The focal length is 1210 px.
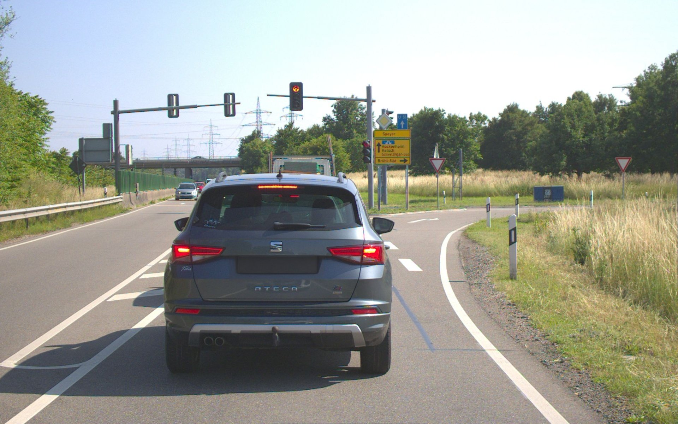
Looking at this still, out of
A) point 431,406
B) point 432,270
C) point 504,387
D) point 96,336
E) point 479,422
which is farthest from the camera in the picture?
point 432,270

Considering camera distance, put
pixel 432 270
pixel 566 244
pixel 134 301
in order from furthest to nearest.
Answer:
pixel 566 244 → pixel 432 270 → pixel 134 301

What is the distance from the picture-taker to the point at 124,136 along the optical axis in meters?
63.5

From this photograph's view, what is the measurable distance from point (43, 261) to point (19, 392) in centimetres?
1456

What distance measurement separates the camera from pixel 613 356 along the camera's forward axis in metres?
10.7

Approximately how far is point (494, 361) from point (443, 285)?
25.7 ft

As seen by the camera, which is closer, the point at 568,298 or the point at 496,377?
the point at 496,377

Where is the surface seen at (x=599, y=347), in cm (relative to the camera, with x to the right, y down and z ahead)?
(250, 132, 1149)

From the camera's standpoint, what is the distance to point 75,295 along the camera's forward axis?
16.3 metres

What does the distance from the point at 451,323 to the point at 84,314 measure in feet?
13.7

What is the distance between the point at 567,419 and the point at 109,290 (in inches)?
401

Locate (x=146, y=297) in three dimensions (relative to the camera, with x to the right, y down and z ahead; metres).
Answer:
(-2.54, 1.19, 16.13)

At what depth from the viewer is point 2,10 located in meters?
43.2

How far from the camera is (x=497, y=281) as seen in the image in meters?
19.7

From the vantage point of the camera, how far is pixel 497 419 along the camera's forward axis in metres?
7.97

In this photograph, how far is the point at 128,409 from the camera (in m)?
8.27

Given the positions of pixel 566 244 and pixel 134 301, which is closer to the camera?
pixel 134 301

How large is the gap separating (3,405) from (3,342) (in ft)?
11.6

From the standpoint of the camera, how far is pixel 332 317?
29.2ft

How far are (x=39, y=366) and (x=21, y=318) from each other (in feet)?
12.7

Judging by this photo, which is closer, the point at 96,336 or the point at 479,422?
the point at 479,422

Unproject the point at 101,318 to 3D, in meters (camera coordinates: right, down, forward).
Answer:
(-2.64, 1.24, 13.58)

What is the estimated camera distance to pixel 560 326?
43.2 ft
